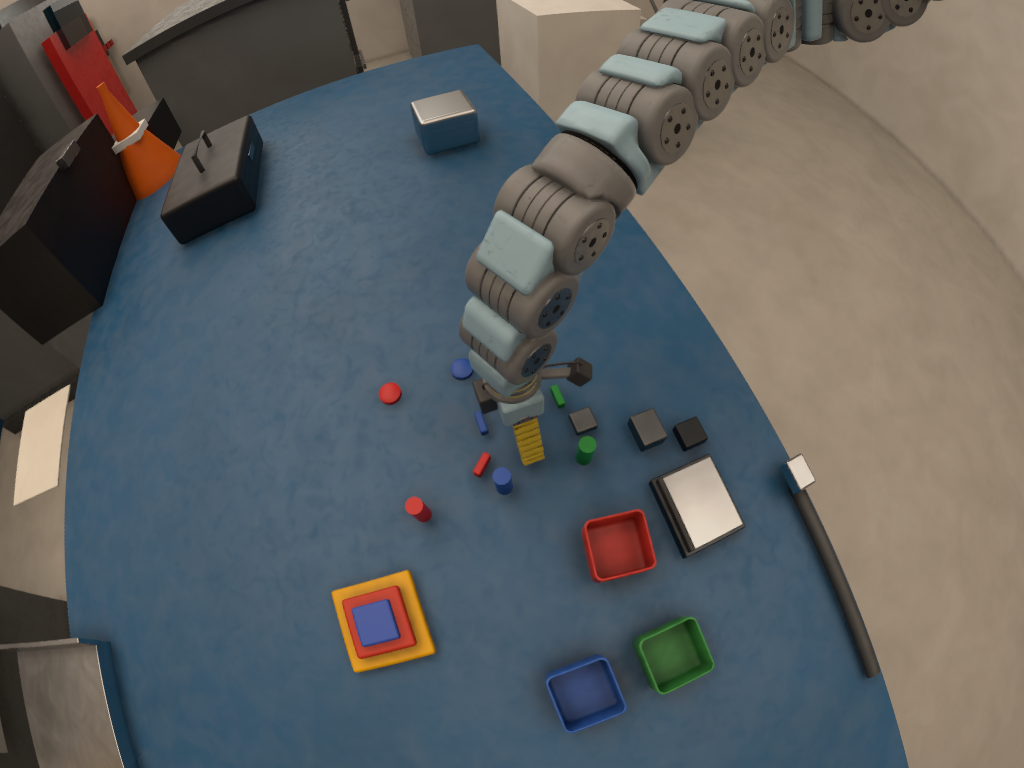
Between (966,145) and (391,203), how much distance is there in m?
4.171

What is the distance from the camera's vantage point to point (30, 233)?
607mm

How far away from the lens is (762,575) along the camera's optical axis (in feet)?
1.790

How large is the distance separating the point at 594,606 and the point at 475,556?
172 millimetres

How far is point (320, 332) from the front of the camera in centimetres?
77.6

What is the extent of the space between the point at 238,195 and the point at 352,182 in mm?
286

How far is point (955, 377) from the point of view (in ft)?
5.210

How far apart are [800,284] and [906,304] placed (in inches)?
28.85

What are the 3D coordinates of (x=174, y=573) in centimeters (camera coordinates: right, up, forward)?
(-55.9, -31.4, 57.6)

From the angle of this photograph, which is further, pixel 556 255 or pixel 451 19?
pixel 451 19

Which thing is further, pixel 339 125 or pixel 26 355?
pixel 26 355

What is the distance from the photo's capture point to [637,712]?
0.476 meters

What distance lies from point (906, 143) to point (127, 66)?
6.627 metres

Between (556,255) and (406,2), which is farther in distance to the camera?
(406,2)

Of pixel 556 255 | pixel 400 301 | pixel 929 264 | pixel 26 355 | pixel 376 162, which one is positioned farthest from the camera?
pixel 929 264

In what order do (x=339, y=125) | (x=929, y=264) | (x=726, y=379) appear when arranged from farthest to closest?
(x=929, y=264)
(x=339, y=125)
(x=726, y=379)

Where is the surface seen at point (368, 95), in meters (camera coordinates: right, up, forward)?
(-0.454, 0.912, 1.213)

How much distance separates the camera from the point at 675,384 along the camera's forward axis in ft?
2.272

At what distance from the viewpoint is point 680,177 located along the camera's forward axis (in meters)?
2.244

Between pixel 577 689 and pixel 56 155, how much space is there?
179.7 cm

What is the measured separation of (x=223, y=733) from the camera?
456 millimetres

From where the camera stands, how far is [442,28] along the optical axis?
102.06 inches

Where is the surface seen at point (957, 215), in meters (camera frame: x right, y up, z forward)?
(3.422, 1.294, 2.183)
